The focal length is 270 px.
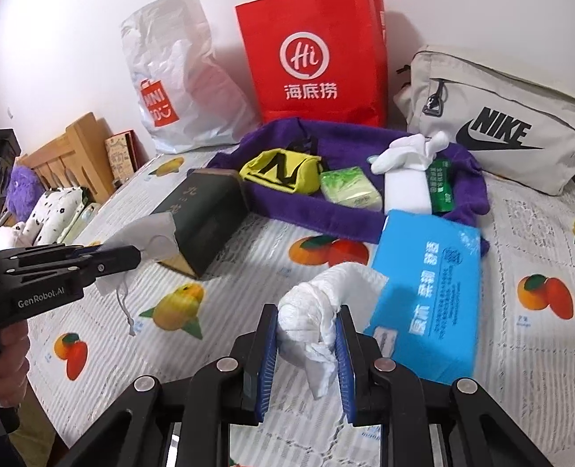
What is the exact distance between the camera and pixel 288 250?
0.29m

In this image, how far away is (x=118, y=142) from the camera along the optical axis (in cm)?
78.1

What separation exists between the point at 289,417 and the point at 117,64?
3.147ft

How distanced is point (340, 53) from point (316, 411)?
1.473ft

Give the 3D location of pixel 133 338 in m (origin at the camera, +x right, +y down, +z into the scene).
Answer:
(-0.165, 0.108, 0.240)

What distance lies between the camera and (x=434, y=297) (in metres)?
0.16

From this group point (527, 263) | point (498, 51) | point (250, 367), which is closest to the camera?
point (250, 367)

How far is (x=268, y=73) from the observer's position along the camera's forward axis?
42.3 centimetres

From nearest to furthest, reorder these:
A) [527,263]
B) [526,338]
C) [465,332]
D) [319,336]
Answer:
[319,336], [465,332], [526,338], [527,263]

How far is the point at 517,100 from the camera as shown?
9.99 inches

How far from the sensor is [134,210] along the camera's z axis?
0.42 meters

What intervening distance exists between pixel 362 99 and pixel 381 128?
55 mm

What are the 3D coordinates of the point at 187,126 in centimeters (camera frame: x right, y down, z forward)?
(-19.1, -20.1, 46.4)

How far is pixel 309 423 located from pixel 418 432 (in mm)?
150

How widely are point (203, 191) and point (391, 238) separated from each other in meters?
0.20

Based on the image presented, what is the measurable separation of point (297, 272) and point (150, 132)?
485 mm

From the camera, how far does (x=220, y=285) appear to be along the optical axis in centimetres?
27.6

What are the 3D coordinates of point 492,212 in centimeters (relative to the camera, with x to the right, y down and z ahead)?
(25.6, -2.9, 27.3)

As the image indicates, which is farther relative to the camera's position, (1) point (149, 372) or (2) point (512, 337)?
(1) point (149, 372)

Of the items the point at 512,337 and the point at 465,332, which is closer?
the point at 465,332

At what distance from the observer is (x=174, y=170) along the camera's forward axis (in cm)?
49.0

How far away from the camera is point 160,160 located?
0.54 m

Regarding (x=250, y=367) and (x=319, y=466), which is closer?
(x=250, y=367)
